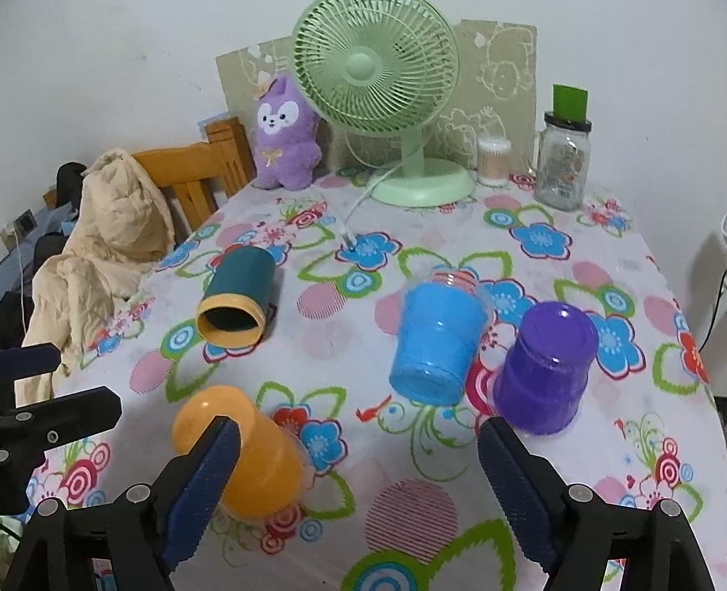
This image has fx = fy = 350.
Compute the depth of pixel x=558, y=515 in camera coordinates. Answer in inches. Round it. 2
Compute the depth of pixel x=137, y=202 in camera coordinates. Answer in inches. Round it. 27
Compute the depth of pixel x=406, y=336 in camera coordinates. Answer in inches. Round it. 10
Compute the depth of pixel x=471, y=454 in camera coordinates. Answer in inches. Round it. 9
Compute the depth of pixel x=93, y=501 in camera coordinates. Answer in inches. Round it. 8
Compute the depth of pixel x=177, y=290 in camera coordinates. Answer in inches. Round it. 17
